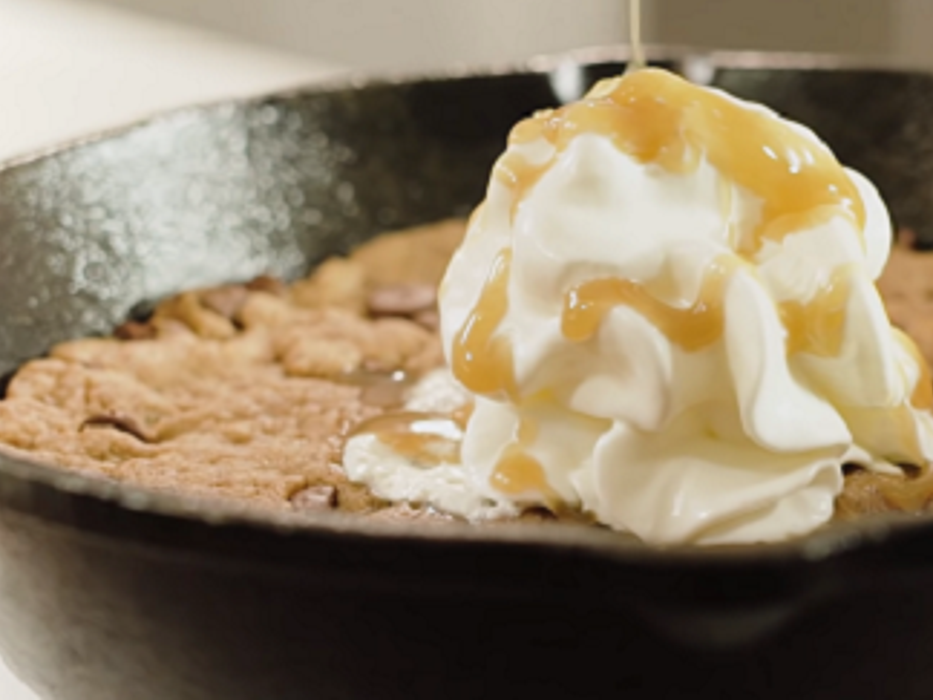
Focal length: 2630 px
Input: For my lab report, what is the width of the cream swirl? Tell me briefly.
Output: A gripper closing on the cream swirl needs an opening of about 8.2 cm.
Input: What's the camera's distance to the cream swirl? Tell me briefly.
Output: From the lens, the cream swirl is about 38.6 cm away.
